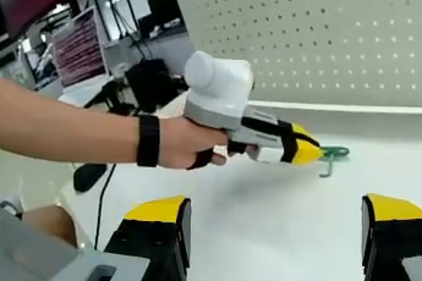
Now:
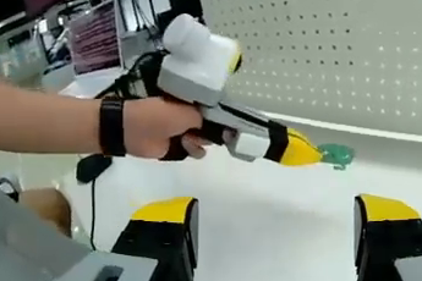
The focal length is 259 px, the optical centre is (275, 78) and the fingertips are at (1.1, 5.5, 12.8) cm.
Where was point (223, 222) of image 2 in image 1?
[219, 215]
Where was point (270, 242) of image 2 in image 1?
[269, 229]
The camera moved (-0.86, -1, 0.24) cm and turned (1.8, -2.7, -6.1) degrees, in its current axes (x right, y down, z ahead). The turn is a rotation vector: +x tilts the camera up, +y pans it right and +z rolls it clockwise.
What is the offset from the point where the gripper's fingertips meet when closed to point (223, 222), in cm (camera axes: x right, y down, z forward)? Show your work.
In image 1: (219, 215)
Lens distortion: too large to triangulate
Estimated depth ≈ 29.6 cm
Right of the camera ≈ -6.9 cm
Down from the camera ≈ 18.9 cm
From the fingertips = (right, down, depth) - fingertips = (-6.9, 18.9, 29.6) - (1.1, 5.5, 12.8) = (-8.0, 13.4, 16.8) cm
Would closing now pinch that exact spot? no
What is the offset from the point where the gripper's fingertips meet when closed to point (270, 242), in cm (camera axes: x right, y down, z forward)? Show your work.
In image 1: (269, 229)
Lens distortion: too large to triangulate
Estimated depth ≈ 25.7 cm
Right of the camera ≈ -0.6 cm
Down from the camera ≈ 19.0 cm
From the fingertips = (right, down, depth) - fingertips = (-0.6, 19.0, 25.7) - (1.1, 5.5, 12.8) = (-1.7, 13.5, 12.9) cm
Would closing now pinch that exact spot? no
